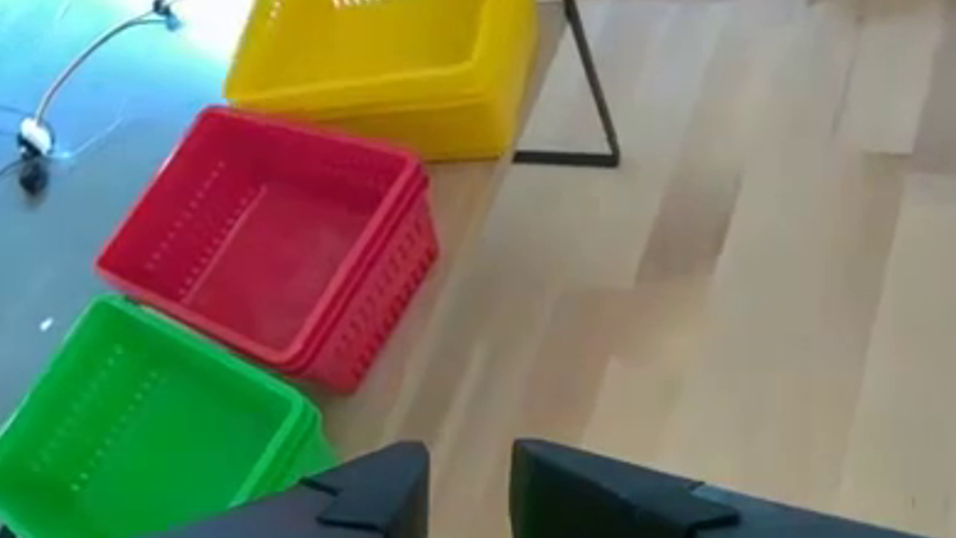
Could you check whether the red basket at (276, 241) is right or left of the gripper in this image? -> left
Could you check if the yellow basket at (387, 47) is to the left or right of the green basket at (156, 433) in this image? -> right
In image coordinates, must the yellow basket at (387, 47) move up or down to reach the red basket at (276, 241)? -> down
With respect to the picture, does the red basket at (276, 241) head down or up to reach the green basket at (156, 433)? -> down
